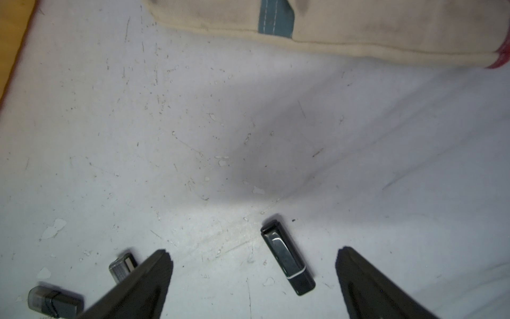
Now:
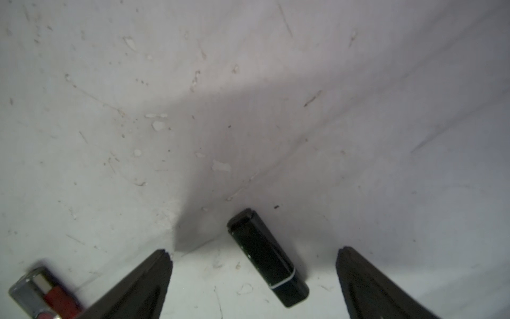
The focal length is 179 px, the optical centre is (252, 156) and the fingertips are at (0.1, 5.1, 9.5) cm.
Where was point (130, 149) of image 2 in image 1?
[203, 176]
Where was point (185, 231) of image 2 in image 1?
[231, 233]
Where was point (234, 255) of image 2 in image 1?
[263, 254]
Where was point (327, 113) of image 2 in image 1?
[327, 161]
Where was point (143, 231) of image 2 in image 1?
[202, 232]
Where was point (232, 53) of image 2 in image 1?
[270, 125]
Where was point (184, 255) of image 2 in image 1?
[227, 252]
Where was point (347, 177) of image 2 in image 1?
[341, 203]
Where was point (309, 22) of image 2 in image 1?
[315, 110]
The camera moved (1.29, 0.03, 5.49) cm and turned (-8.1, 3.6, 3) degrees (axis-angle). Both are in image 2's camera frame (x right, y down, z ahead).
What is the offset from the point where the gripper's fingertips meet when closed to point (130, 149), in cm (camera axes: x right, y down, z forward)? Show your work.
Match in image 1: (203, 176)
Lens distortion: small
Corrected for the turn = (203, 176) rotated by (8.1, -3.6, -3) degrees = (192, 154)
Disparity in x = 192 - 130 = 62 px
Pixels from centre = 192 - 252 = -60 px
Depth = (focal length * move right - pixels from centre * move ahead) / disparity = (179 * 1.29 - (-60) * 5.49) / 62 = (230.91 - (-329.4)) / 62 = 560.31 / 62 = 9.0 cm
Right of the camera = (x - centre x) * depth / focal length = (130 - 252) * 9.0 / 179 = -6.1 cm
Down from the camera = (y - centre y) * depth / focal length = (149 - 156) * 9.0 / 179 = -0.4 cm
Offset = (right, down, depth) - fingertips = (-6.1, -0.4, 9.0) - (0.1, 5.1, 9.5) = (-6.2, -5.5, -0.5) cm
Between the fingers? no
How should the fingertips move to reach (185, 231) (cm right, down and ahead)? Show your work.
Match in image 1: (231, 233)
Lens distortion: small
Corrected for the turn = (231, 233) rotated by (8.1, -3.6, -3) degrees = (224, 206)
Disparity in x = 224 - 185 = 39 px
Pixels from centre = 224 - 252 = -28 px
Depth = (focal length * move right - pixels from centre * move ahead) / disparity = (179 * 1.29 - (-28) * 5.49) / 39 = (230.91 - (-153.72)) / 39 = 384.63 / 39 = 9.9 cm
Right of the camera: about -3.7 cm
Down from the camera: about 3.9 cm
Offset = (right, down, depth) - fingertips = (-3.7, 3.9, 9.9) - (0.1, 5.1, 9.5) = (-3.8, -1.2, 0.4) cm
Between the fingers? maybe
